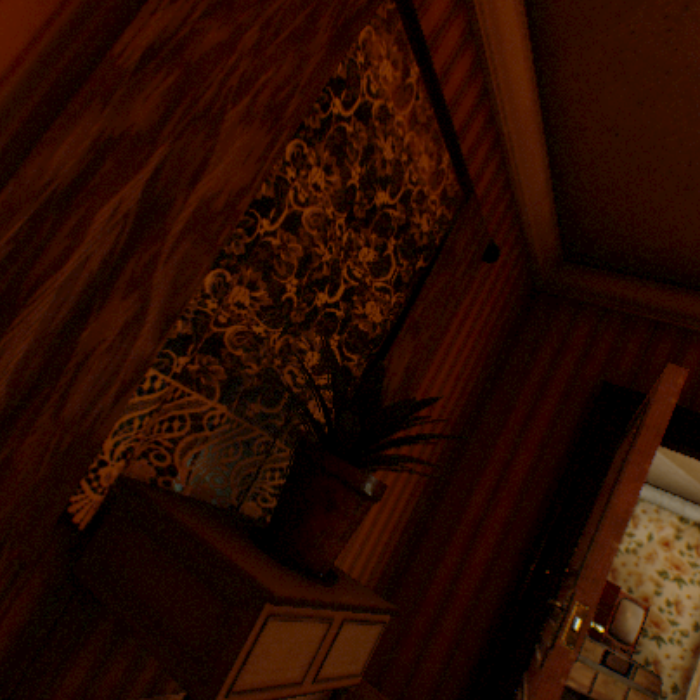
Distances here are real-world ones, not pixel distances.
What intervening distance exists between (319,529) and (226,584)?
35 cm

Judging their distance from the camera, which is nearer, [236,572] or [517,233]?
[236,572]

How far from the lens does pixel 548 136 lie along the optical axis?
2.94 metres

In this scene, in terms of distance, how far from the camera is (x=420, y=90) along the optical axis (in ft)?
6.92

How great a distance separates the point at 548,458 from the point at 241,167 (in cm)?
292

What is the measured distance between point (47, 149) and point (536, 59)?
231 cm

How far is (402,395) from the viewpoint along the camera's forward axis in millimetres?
2602

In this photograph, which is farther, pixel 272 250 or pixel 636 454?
pixel 636 454

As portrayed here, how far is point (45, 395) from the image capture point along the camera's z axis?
1.16 m

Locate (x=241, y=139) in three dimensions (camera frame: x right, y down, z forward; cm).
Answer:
(-27, -52, 132)

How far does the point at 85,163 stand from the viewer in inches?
42.4

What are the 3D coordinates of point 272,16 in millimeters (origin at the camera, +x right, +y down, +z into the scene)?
(-187, -806, 1294)

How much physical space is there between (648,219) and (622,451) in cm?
135

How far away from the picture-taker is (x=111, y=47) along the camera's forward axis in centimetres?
114

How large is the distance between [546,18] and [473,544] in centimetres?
289

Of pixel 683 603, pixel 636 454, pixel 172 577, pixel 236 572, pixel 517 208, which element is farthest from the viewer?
pixel 683 603

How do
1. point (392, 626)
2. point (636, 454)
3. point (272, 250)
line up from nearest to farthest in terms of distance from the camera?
point (272, 250) < point (636, 454) < point (392, 626)

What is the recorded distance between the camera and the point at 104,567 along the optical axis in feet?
4.41

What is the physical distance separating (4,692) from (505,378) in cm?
322

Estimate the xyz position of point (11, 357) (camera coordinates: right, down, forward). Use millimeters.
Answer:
(-667, 13, 1066)

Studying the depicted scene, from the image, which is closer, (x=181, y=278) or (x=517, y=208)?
(x=181, y=278)

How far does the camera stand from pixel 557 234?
3.67 metres

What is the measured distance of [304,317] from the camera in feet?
9.09
